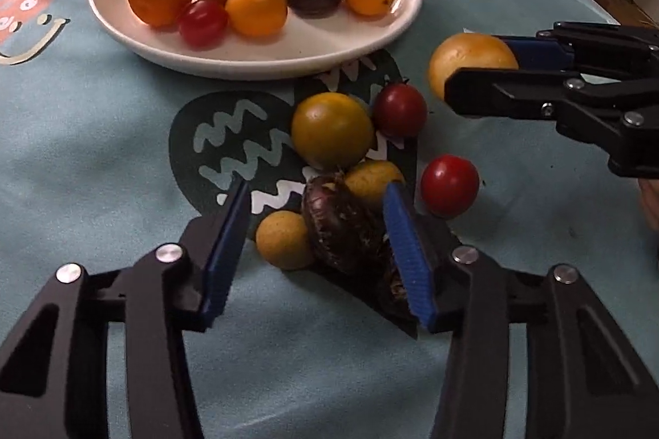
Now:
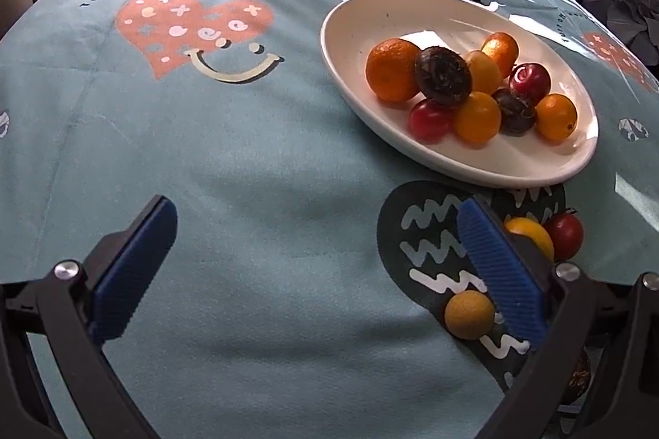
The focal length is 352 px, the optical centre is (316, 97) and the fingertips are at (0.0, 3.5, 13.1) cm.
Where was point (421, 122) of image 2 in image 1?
[189, 31]
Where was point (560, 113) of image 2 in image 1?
out of view
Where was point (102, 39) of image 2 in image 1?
out of view
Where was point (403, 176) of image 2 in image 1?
[187, 96]
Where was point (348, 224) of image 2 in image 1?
[139, 165]
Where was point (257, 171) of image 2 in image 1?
[47, 141]
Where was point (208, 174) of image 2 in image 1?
[10, 160]
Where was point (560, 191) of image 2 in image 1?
[388, 63]
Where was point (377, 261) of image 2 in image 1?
[179, 197]
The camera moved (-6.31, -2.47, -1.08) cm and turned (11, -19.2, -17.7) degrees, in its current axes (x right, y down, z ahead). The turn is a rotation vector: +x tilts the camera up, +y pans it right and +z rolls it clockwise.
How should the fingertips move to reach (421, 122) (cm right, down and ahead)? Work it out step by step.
Same point in image 1: (189, 31)
Lens distortion: too large to triangulate
Depth ≈ 22.2 cm
Right of the camera ≈ 6.9 cm
Down from the camera ≈ 1.6 cm
From the fingertips = (right, down, depth) - fingertips = (6.9, 1.6, 22.2) - (0.0, 3.5, 13.1) = (6.9, -1.9, 9.1) cm
Between the fingers? no
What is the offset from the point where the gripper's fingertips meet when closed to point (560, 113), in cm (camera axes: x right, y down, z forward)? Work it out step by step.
Same point in image 1: out of view, so can't triangulate
Depth ≈ 22.4 cm
Right of the camera ≈ 18.8 cm
Down from the camera ≈ 1.2 cm
From the fingertips = (right, down, depth) - fingertips = (18.8, 1.2, 22.4) - (0.0, 3.5, 13.1) = (18.8, -2.3, 9.3) cm
Between the fingers? no
